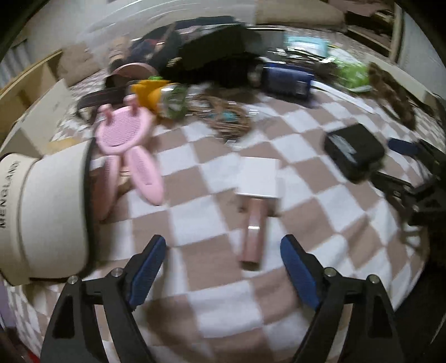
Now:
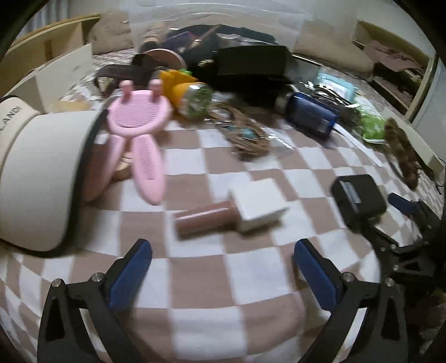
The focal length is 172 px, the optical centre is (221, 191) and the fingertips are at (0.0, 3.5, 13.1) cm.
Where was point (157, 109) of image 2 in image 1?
[138, 121]
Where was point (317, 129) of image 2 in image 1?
[296, 92]
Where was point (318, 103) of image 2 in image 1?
[291, 67]
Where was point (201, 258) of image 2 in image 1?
[207, 240]
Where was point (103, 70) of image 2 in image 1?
[81, 101]
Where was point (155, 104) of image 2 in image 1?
[136, 117]
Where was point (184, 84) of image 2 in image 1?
[157, 89]
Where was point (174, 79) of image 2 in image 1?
[147, 88]
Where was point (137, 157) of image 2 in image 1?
[132, 169]
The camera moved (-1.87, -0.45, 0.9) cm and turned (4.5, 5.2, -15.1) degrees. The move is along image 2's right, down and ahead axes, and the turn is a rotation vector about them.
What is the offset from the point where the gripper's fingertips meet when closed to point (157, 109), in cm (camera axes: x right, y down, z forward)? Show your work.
Match in image 1: (138, 121)
Lens distortion: large, but it mostly cancels out here
With the camera's turn undone = (138, 121) rotated by (-4.5, -5.2, 15.1) degrees = (141, 112)
Shift in x = 141 - 157 = -16 px
Pixels from centre = 141 - 221 = -80 px
Depth = (focal length * move right - pixels from centre * move ahead) / shift = (172 * (-1.87) - (-80) * 0.9) / (-16) = (-321.64 - (-72)) / (-16) = -249.64 / (-16) = 15.6 cm
Right of the camera: about -6.7 cm
Down from the camera: about -8.6 cm
Offset = (right, down, depth) - fingertips = (-6.7, -8.6, 15.6) - (0.0, 3.5, 13.1) = (-6.7, -12.1, 2.5) cm
Would the fingertips close on that exact spot? no
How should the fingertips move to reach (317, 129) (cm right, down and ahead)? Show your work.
Match in image 1: (296, 92)
Lens distortion: too large to triangulate
Estimated depth: about 20.0 cm
Right of the camera: about 13.4 cm
Down from the camera: about -8.7 cm
Offset = (right, down, depth) - fingertips = (13.4, -8.7, 20.0) - (0.0, 3.5, 13.1) = (13.4, -12.2, 6.9) cm
Would the fingertips close on that exact spot? no
